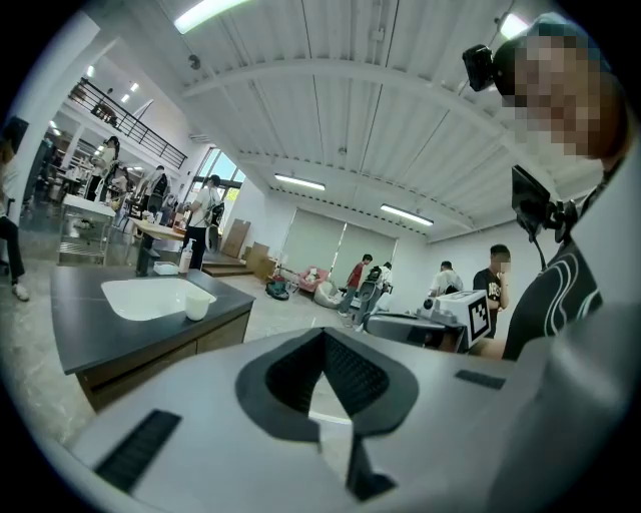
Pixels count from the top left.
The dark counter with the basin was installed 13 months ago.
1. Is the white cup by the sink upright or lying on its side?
Upright
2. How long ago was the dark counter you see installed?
13 months ago
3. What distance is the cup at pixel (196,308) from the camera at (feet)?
1.1 ft
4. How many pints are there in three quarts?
Six pints
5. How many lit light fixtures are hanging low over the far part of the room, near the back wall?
There are two lit fixtures there.
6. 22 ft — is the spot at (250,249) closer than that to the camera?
yes
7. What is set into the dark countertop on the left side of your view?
It is a white sink basin.
